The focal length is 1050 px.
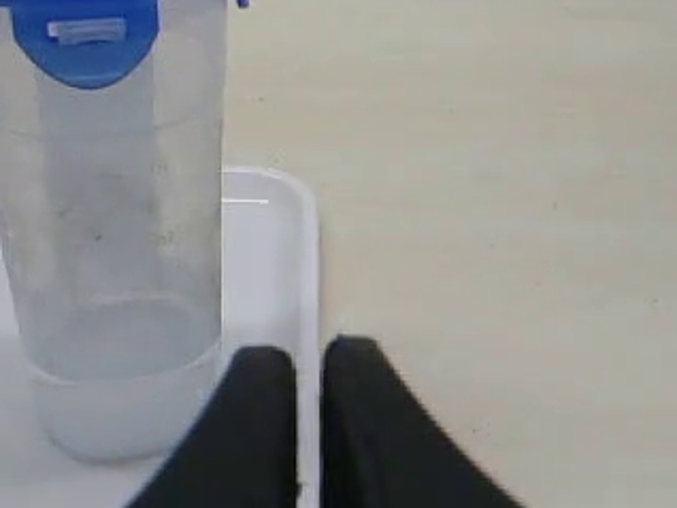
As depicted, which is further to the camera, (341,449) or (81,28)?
(81,28)

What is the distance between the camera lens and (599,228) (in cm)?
48.1

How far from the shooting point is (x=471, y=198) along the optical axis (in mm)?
494

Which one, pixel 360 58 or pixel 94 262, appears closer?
pixel 94 262

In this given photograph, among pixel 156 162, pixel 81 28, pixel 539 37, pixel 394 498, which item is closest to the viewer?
pixel 394 498

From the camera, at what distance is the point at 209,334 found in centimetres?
33.7

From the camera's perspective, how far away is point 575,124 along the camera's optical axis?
55.5 centimetres

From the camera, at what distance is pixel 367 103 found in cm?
56.2

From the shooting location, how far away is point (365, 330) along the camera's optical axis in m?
0.416

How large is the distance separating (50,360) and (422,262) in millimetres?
184

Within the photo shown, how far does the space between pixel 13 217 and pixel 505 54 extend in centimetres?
39.9

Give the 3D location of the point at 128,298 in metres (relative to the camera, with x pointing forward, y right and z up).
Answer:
(0.302, -0.061, -0.013)

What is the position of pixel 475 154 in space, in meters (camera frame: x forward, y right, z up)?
(0.525, 0.068, 0.050)

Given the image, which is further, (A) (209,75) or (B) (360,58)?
(B) (360,58)

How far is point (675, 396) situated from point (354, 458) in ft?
1.093

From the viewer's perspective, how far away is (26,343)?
1.060 feet

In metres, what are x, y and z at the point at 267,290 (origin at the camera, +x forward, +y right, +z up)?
(0.431, -0.029, -0.015)

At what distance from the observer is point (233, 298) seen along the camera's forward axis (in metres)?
0.425

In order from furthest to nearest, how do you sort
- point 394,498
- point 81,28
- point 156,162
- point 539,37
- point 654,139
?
1. point 539,37
2. point 654,139
3. point 156,162
4. point 81,28
5. point 394,498

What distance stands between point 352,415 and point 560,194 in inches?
16.51

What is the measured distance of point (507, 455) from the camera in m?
0.371

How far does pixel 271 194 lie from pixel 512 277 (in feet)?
0.371
